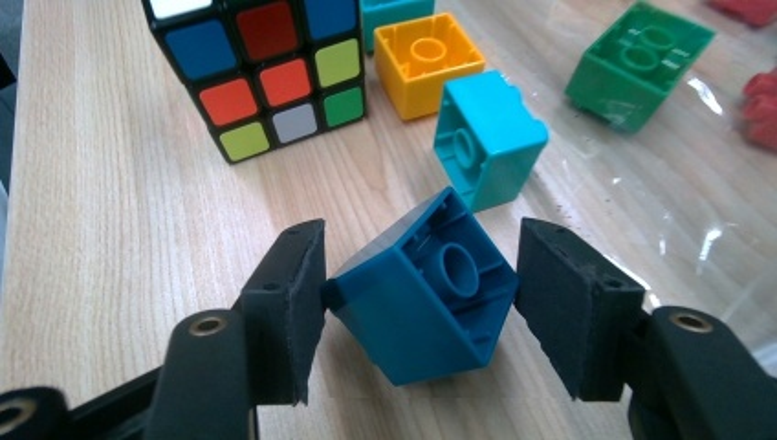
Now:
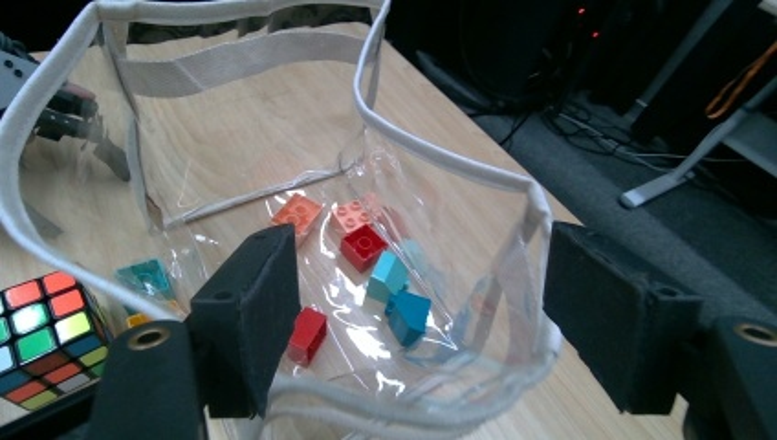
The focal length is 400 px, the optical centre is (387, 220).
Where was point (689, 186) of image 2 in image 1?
out of view
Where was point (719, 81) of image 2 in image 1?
out of view
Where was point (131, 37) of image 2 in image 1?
out of view
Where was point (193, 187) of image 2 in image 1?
out of view
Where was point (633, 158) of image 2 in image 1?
out of view
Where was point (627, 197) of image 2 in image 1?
out of view
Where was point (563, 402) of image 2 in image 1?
out of view
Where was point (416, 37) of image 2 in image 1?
out of view
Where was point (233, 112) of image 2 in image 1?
out of view
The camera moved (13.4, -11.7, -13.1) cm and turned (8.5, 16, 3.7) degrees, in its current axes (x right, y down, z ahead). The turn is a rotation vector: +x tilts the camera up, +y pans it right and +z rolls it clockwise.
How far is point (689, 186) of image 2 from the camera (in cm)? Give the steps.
Same point in image 1: out of view, so can't triangulate
Estimated depth ~ 173.5 cm
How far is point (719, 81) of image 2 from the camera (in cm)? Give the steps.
Same point in image 1: out of view, so can't triangulate
Estimated depth ~ 157.9 cm
